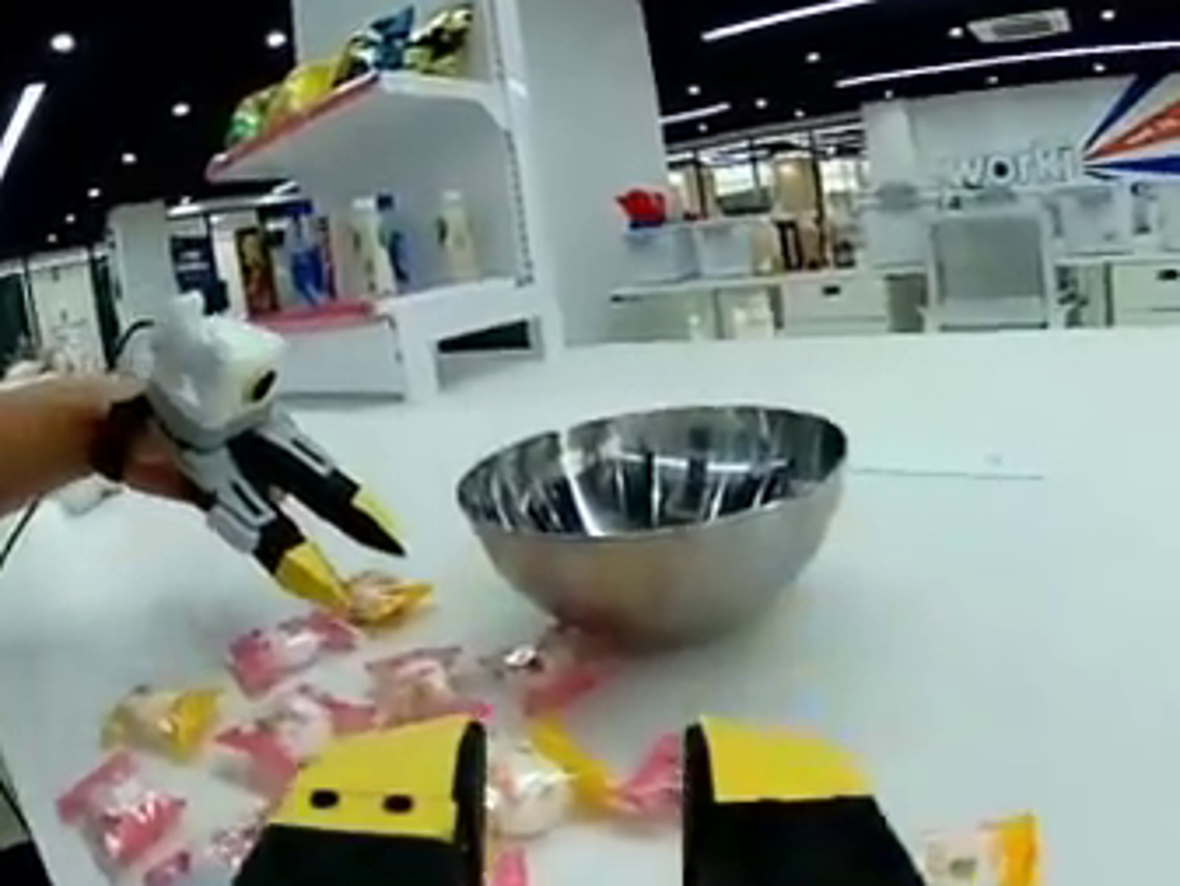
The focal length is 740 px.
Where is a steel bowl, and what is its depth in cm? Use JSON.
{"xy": [586, 544], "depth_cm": 28.8}
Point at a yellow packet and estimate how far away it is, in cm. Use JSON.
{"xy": [989, 856], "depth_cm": 16.0}
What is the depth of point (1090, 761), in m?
0.20
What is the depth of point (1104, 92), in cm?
563.1
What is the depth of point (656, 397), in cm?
94.3
